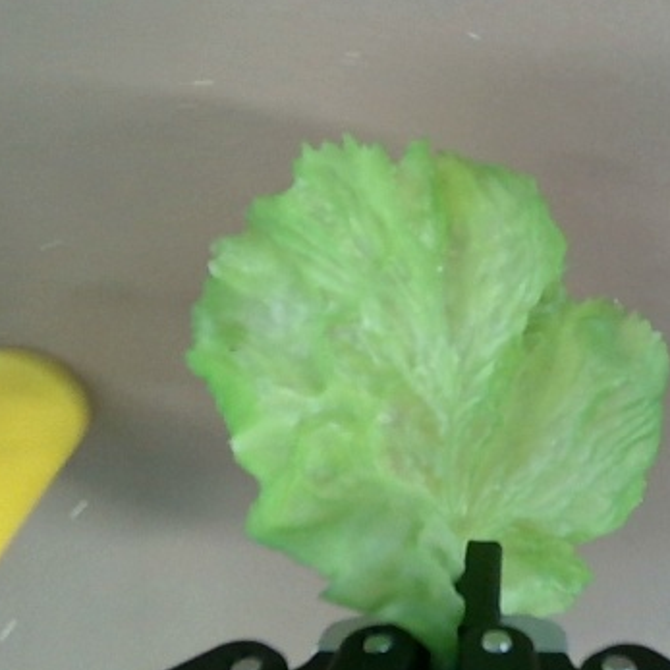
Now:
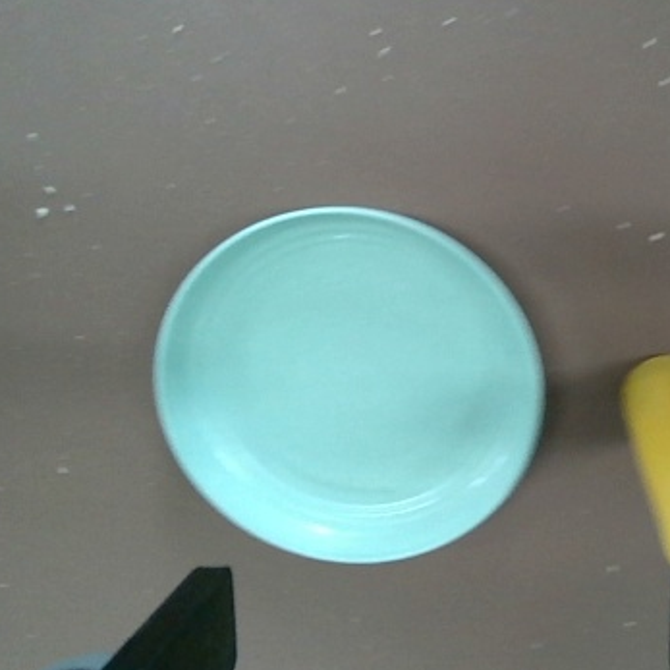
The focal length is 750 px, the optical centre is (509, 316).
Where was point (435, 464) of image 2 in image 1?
out of view
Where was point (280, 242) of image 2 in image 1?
out of view
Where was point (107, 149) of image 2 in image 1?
out of view
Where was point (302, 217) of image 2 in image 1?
out of view
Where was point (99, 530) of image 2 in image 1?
out of view
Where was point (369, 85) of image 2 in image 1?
out of view
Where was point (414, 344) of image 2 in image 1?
out of view
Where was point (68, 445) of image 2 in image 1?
out of view
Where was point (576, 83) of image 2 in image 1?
out of view
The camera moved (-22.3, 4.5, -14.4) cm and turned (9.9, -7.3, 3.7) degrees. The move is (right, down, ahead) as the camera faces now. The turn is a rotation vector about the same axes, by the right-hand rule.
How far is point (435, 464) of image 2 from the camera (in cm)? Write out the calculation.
Match in image 1: out of view, so can't triangulate
Estimated depth: about 41.7 cm
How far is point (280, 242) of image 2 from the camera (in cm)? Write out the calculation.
Match in image 1: out of view, so can't triangulate
Estimated depth: about 37.4 cm
